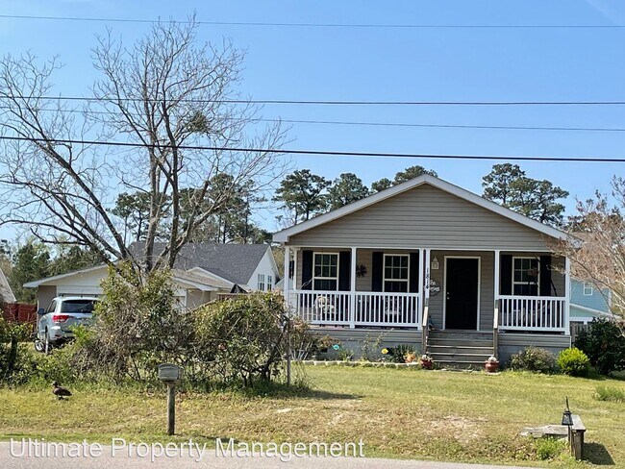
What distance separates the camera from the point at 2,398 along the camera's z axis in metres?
11.7

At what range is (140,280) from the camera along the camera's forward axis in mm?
13555

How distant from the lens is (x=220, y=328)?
12547 mm

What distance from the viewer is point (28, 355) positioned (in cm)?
1372

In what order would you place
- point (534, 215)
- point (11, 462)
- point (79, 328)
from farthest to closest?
point (534, 215), point (79, 328), point (11, 462)

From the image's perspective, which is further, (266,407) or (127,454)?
(266,407)

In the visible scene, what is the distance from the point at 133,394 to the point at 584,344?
13.1 metres

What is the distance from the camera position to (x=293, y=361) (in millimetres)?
13234

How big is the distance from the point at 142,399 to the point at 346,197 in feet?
165

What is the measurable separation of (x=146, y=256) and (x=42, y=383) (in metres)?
11.8

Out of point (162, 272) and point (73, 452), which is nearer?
point (73, 452)

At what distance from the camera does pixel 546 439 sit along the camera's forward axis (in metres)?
9.05

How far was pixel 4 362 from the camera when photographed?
43.5 feet

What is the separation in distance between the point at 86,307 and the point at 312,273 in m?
6.71

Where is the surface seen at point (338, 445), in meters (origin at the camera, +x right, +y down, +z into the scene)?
(0.32, 2.58, 8.94)

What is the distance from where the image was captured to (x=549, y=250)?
2027cm

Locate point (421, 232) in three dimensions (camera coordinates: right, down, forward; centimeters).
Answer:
(313, -7, 2097)

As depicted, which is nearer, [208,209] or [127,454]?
[127,454]

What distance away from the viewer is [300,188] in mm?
62031

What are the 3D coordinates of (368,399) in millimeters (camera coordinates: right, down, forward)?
(921, 2701, 11984)

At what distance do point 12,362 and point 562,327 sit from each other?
45.8 feet

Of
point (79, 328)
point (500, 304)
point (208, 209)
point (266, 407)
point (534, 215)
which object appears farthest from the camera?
point (534, 215)

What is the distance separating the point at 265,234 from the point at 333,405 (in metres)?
54.1
